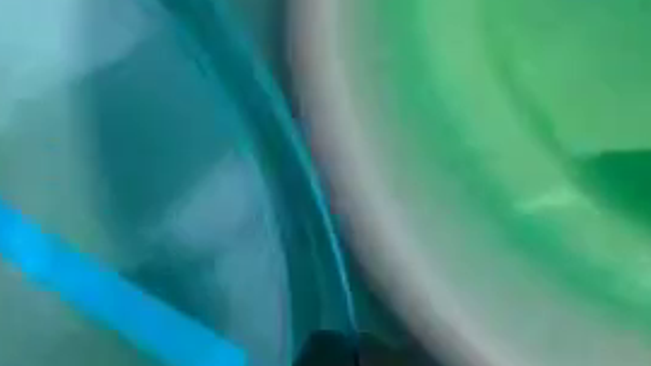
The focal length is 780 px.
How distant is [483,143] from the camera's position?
6.54 inches

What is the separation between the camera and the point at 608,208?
0.161 metres

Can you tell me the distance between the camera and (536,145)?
0.165m

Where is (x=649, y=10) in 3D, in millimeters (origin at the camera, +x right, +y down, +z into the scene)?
(65, -34, 162)

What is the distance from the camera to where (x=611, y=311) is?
15.7cm

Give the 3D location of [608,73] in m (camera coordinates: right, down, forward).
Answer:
(0.057, -0.022, 0.163)

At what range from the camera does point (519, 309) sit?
15.7 cm

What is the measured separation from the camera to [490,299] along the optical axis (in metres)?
0.157

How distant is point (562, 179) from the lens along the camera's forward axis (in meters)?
0.163

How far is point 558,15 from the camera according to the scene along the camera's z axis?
16.6 cm

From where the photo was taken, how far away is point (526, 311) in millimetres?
157

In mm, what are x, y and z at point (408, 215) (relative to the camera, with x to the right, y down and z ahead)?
(17, 7, 162)
